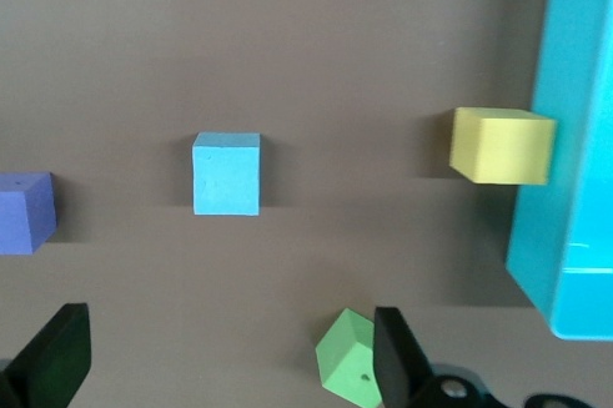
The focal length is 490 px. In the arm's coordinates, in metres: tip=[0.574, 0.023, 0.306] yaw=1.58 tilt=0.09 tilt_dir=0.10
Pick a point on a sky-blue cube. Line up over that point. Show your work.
Sky-blue cube: at (224, 157)
Spot straight below the gripper: (249, 148)
Offset right in the image ≈ -0.022 m
Offset up in the image ≈ -0.008 m
Image right, in the arm's axes = (cos(yaw), sin(yaw)) = (cos(1.58), sin(1.58)) = (-0.009, 1.000)
Image up, in the arm's axes = (-sin(yaw), cos(yaw)) = (-1.000, -0.009)
Move = offset right * image right + offset up * image up = -0.022 * (-0.009, 1.000) + (-0.008) * (-1.000, -0.009) = (0.008, -0.022) m
Target = tip + move = (0.574, 0.023) + (0.008, -0.022) = (0.582, 0.001) m
Distance to move = sqrt(0.008^2 + (-0.022)^2) = 0.023 m
Lined up to begin with (within 0.02 m)? 0.023 >= 0.02, so no
